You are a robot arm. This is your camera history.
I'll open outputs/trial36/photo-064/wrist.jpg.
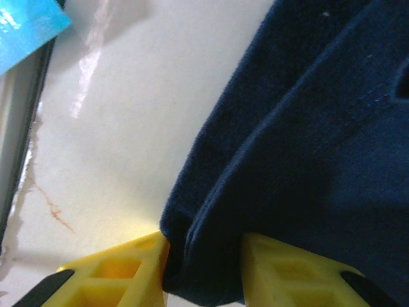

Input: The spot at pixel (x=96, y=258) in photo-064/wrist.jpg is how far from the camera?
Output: around 70 millimetres
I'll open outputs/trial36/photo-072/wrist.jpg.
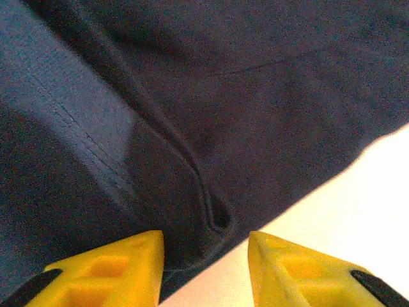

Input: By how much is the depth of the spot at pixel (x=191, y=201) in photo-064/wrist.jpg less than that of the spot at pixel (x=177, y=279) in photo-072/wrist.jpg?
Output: 24 millimetres
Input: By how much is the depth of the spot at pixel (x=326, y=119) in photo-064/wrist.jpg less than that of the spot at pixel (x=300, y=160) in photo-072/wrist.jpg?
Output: 69 millimetres
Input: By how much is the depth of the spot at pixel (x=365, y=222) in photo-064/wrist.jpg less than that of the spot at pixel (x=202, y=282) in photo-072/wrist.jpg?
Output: 41 millimetres
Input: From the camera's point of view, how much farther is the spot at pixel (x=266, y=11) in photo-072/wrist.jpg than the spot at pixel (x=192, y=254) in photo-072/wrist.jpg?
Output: around 33 millimetres
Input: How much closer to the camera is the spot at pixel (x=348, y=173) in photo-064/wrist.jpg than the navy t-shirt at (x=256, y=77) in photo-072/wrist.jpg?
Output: 53 millimetres
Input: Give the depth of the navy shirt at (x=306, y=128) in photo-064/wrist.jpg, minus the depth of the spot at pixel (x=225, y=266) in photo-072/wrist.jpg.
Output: -58 millimetres
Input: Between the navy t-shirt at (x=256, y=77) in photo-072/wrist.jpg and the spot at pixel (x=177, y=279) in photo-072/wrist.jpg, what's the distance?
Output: around 102 millimetres
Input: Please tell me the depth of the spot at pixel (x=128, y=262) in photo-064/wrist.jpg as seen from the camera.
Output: around 72 millimetres
